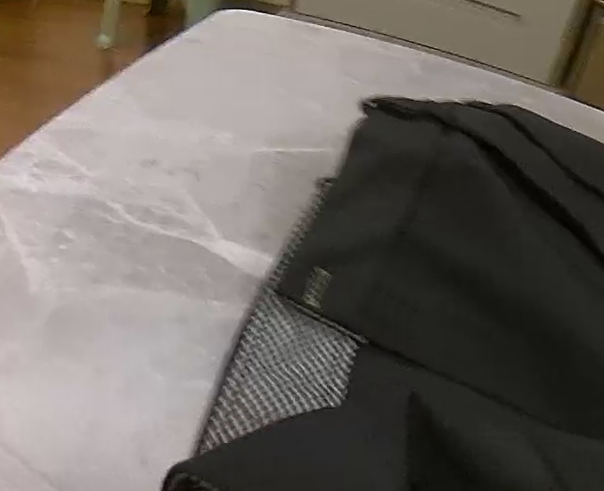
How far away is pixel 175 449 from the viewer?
0.706 ft

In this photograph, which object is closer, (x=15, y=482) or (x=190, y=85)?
(x=15, y=482)

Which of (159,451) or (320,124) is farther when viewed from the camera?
(320,124)

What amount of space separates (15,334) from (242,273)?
0.104 m

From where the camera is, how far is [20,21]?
174.1cm

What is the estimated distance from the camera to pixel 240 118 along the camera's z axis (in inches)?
16.24

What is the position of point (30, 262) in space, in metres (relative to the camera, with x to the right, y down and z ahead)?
(-0.123, 0.004, 0.280)

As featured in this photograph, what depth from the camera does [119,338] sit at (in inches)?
9.96

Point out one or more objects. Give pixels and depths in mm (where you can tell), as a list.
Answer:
- dark trousers (600, 315)
- grey table (21, 315): 254 mm

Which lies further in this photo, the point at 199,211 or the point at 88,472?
the point at 199,211

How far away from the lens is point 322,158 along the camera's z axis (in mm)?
384

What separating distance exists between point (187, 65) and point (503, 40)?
3.237ft

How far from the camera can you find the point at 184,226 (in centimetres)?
31.5

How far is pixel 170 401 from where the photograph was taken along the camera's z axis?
0.232 meters

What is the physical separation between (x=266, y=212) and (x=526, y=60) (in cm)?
111.8

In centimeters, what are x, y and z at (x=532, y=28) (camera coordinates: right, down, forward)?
(45.0, -45.6, 123.2)

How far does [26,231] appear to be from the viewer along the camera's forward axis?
0.296 metres

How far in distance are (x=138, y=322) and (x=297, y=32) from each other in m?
0.370
